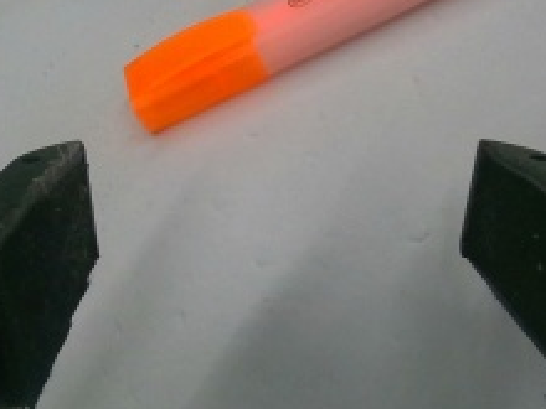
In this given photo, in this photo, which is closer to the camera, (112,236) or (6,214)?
(6,214)

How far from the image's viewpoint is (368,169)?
135mm

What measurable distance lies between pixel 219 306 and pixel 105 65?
0.107 metres

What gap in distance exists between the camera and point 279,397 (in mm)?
112

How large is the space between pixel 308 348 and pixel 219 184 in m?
0.053

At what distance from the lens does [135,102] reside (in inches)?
6.09

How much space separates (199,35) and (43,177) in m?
0.084

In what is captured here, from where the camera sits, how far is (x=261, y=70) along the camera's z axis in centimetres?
15.6

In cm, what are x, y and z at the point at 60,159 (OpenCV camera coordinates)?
(-3.8, -0.8, 9.5)

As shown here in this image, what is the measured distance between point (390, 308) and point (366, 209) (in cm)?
2.6

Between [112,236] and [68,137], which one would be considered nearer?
[112,236]

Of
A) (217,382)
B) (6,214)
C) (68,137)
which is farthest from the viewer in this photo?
(68,137)

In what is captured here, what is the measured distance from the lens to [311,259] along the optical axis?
127 mm

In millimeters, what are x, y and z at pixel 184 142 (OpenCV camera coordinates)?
(-26, -18, 158)

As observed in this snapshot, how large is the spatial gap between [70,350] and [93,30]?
126 mm

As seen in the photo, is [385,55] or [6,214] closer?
[6,214]

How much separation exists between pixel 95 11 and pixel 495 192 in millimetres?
174

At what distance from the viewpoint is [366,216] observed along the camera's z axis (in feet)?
0.421

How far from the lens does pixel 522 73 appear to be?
0.449 feet

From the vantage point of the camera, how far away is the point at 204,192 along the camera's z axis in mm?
146

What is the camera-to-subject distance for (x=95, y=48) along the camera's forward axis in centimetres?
19.7

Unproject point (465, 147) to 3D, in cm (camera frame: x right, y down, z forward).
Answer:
(4.6, -1.4, 13.0)

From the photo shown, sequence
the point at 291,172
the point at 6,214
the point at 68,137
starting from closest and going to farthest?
the point at 6,214
the point at 291,172
the point at 68,137
